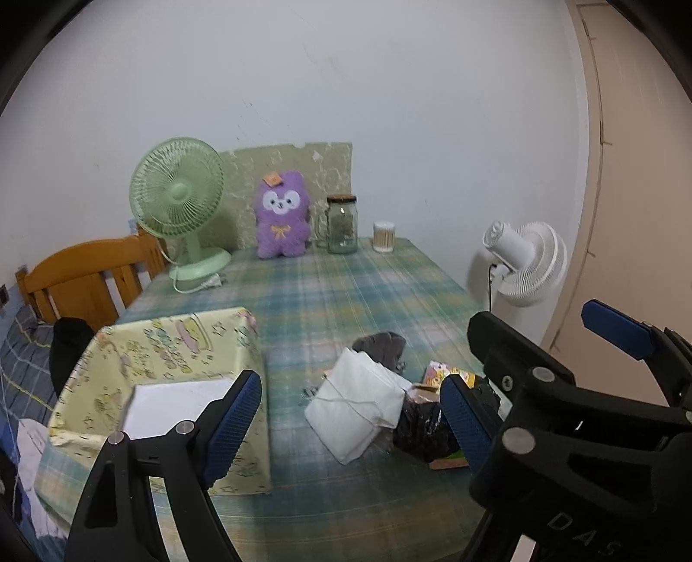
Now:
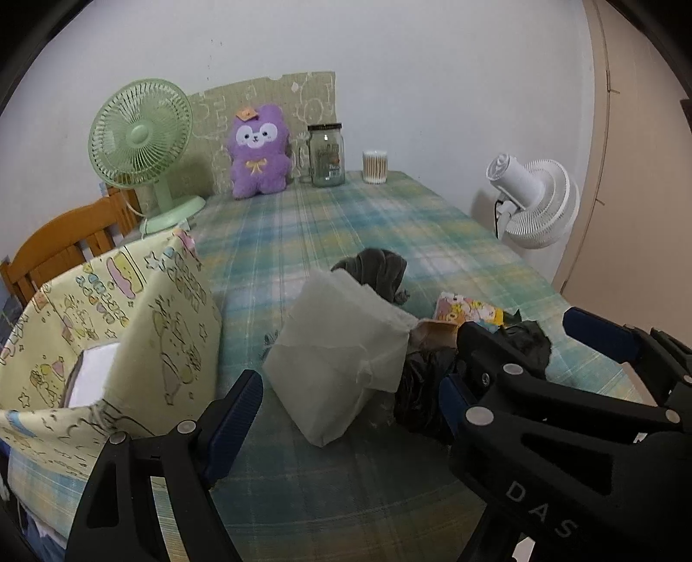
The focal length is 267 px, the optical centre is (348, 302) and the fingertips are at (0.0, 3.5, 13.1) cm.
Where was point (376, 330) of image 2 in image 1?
[385, 392]
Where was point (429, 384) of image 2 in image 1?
[415, 422]
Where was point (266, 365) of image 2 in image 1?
[307, 411]
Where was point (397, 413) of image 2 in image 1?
[395, 440]
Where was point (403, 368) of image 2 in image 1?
[400, 414]
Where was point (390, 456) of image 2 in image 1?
[390, 470]
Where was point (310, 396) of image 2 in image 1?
[339, 431]
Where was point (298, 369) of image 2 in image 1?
[333, 414]
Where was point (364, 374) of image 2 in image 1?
[376, 417]
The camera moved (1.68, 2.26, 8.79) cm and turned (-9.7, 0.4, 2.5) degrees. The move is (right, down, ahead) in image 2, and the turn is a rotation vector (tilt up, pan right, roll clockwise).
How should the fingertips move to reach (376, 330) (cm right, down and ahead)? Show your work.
Match in image 1: (385, 392)
Lens distortion: too large to triangulate
Estimated depth ≈ 12.0 cm
Right of the camera = (x − centre x) × depth / focal length = (376 − 348) × 12.0 / 267 = 1.3 cm
Down from the camera = (y − centre y) × depth / focal length = (330 − 302) × 12.0 / 267 = 1.3 cm
From the fingertips = (right, down, depth) − fingertips = (1.3, 1.3, 12.0) − (0.0, 3.5, 13.1) = (1.3, -2.2, -1.1) cm
If I closed now, would that point be between the fingertips? no
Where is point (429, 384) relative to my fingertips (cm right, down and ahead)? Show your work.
Match in image 1: (415, 422)
Lens distortion: too large to triangulate
Estimated depth ≈ 11.9 cm
Right of the camera ≈ 3.9 cm
Down from the camera ≈ 4.0 cm
From the fingertips = (right, down, depth) − fingertips = (3.9, 4.0, 11.9) − (0.0, 3.5, 13.1) = (3.9, 0.5, -1.2) cm
If I closed now, would that point be between the fingertips? maybe
